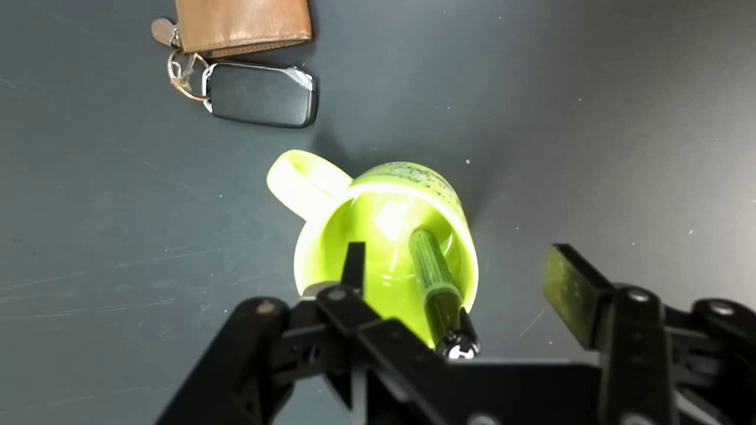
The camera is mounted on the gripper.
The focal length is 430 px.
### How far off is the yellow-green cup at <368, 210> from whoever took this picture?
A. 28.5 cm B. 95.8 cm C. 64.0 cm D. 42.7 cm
A

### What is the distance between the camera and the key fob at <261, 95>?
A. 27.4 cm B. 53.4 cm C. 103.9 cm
A

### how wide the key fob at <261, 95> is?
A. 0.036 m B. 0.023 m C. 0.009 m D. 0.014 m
A

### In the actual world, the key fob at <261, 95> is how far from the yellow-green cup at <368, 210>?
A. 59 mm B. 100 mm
B

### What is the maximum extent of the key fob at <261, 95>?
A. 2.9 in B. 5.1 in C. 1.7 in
A

